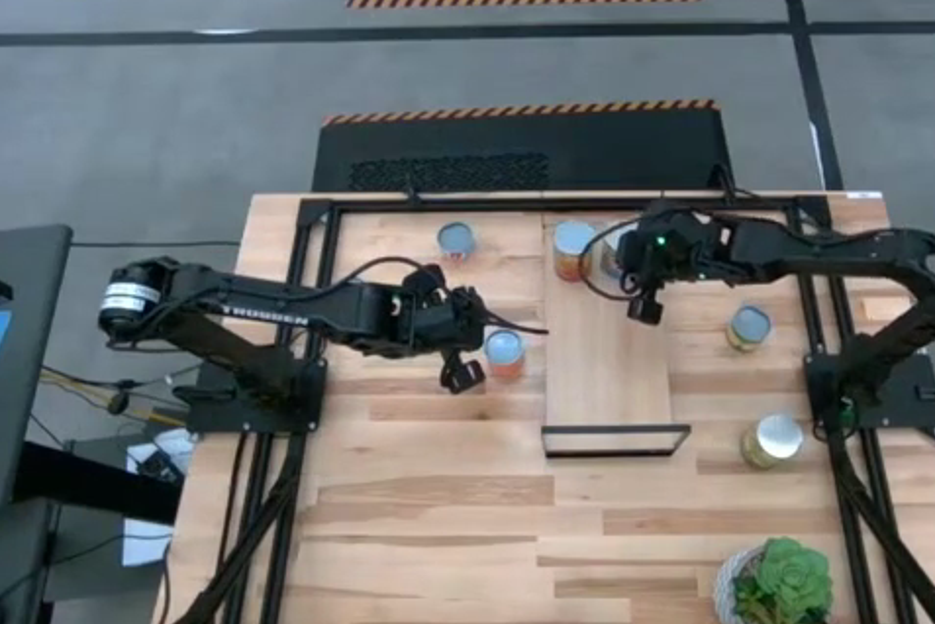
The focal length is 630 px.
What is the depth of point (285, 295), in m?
0.698
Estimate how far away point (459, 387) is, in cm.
87.1
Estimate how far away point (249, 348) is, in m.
0.860
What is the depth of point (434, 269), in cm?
89.2
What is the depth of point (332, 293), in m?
0.720
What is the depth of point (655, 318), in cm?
91.9
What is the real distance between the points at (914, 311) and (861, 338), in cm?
13.4
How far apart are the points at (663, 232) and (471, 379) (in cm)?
32.8
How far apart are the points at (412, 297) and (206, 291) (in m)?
0.223
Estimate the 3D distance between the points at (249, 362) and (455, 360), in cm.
28.1
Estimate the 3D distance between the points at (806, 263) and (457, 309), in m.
0.419
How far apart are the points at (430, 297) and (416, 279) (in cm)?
3.2
